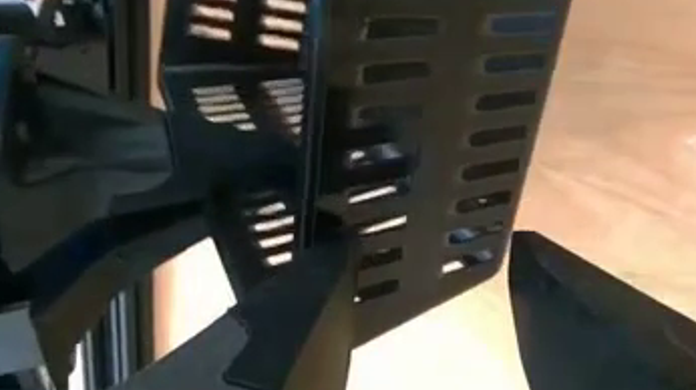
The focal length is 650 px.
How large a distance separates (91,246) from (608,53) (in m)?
0.153

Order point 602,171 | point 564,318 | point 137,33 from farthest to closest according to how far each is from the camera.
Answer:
point 137,33, point 602,171, point 564,318

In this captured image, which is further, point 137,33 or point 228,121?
point 137,33

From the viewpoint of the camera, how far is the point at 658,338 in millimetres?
67

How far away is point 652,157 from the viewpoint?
0.187m

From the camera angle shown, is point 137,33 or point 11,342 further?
point 137,33

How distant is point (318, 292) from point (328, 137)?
0.102ft

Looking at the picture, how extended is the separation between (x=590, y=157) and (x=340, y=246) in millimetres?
130

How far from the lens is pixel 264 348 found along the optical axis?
0.068 metres

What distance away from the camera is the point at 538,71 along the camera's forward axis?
0.383 ft

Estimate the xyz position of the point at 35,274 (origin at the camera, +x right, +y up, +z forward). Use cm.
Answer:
(-7.6, -1.9, 16.4)

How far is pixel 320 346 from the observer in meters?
0.076

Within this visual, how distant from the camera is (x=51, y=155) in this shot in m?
0.156

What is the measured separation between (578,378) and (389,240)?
0.145 ft

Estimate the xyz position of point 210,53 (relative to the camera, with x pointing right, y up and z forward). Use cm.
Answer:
(-3.5, 3.6, 16.4)

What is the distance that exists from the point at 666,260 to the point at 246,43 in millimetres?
138

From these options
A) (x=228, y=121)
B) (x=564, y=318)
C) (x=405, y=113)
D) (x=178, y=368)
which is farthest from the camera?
(x=228, y=121)

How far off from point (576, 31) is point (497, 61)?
9.5 centimetres

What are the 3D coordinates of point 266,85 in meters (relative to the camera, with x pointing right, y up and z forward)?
(-0.020, 0.028, 0.164)

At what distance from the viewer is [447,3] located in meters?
0.102

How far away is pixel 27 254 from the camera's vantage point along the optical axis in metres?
0.159

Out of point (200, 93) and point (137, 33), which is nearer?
point (200, 93)

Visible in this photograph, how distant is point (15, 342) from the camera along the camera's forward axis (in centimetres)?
16.4
